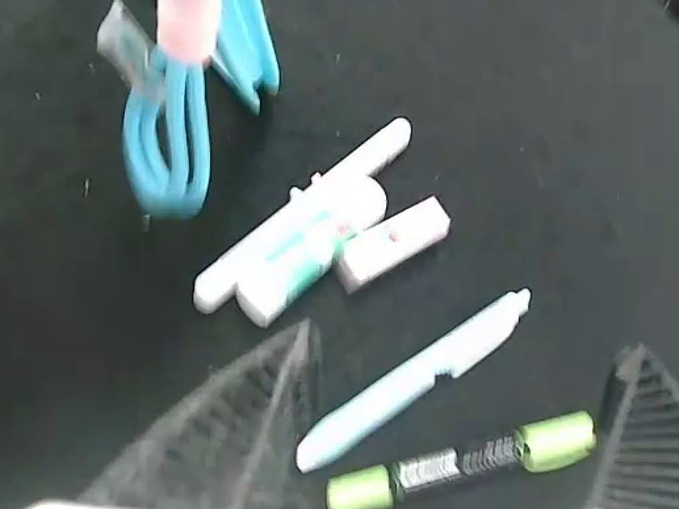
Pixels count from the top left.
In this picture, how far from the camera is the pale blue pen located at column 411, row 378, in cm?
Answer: 27.6 centimetres
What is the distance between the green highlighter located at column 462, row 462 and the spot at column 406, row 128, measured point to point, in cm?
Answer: 16.8 centimetres
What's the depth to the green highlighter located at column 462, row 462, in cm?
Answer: 27.5 centimetres
